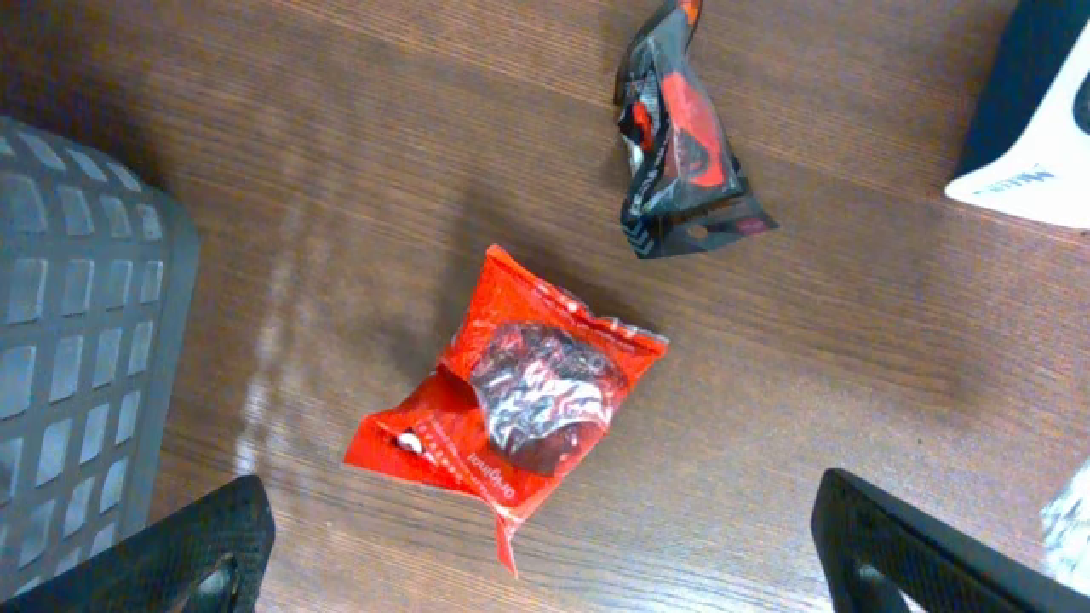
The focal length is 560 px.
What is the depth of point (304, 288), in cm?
31.9
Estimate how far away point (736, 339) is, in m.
0.31
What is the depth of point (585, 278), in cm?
31.1
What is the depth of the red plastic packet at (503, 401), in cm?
27.8
